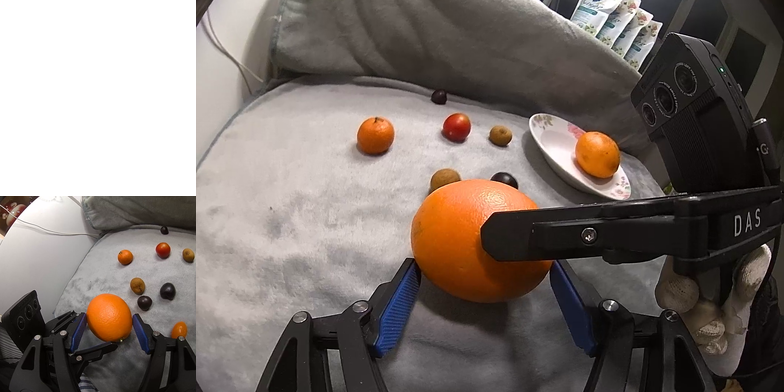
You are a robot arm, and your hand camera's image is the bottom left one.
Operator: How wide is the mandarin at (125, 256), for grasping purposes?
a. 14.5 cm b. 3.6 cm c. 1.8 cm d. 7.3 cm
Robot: b.
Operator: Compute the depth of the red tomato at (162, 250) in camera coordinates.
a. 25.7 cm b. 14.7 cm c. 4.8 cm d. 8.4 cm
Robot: b.
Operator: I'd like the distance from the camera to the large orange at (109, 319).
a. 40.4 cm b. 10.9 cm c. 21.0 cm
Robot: b.
